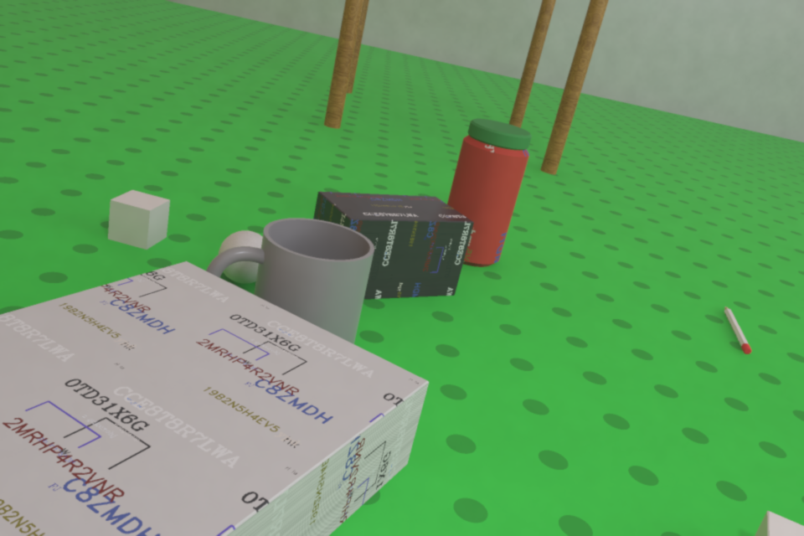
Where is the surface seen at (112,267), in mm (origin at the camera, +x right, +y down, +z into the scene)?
(-227, 0, 565)

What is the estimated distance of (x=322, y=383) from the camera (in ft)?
1.209

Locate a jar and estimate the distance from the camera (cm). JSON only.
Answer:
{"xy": [489, 185], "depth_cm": 70.1}

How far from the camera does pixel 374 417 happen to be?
35.1 cm

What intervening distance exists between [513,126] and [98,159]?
17.88 inches

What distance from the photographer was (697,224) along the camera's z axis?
1128 millimetres

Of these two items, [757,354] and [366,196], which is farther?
[757,354]

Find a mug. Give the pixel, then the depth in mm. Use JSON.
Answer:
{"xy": [309, 277], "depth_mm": 466}

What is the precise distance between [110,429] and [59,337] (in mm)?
80

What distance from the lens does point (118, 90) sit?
112.5 centimetres

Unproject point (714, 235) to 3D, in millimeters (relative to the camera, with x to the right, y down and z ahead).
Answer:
(469, -48, 1082)

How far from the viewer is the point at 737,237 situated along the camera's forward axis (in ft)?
3.619

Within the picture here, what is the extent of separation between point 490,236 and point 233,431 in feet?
1.473

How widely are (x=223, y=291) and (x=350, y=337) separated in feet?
0.341

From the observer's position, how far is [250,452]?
0.307 m

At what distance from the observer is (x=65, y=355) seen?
0.343 meters

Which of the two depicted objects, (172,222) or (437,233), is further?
(172,222)

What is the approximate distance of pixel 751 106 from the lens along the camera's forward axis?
2.710 meters

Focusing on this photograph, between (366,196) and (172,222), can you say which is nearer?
(366,196)
